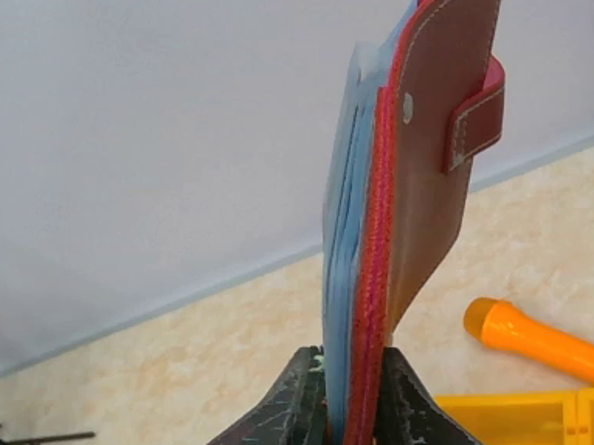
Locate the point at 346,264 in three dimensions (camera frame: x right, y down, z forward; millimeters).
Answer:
(8, 7, 110)

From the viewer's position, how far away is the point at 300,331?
2.583 feet

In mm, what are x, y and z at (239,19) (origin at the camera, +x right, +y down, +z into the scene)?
(-55, -204, 701)

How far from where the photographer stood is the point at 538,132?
78.9 cm

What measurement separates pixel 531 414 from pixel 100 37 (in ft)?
1.804

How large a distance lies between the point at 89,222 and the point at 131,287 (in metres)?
0.121

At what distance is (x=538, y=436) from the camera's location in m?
0.537

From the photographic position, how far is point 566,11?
697mm

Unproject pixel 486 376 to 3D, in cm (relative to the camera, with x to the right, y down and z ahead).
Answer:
(18.3, 14.8, 62.5)

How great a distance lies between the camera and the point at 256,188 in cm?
83.7

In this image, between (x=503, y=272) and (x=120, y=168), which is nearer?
(x=503, y=272)

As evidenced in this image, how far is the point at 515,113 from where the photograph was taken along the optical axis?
775mm

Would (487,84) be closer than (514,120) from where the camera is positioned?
Yes

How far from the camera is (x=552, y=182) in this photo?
2.483ft

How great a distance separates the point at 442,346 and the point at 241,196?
31.8cm

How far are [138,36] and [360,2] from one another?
227 millimetres

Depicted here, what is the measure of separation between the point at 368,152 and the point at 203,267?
821 millimetres

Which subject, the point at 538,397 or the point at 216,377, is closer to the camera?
the point at 538,397

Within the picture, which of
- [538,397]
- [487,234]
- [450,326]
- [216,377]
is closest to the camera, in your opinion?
[538,397]

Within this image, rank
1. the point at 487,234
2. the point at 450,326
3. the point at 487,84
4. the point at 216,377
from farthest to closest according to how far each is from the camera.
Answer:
1. the point at 216,377
2. the point at 487,234
3. the point at 450,326
4. the point at 487,84

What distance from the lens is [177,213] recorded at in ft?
2.818

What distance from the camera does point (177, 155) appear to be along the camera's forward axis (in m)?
0.805

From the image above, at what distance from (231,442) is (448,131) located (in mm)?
100
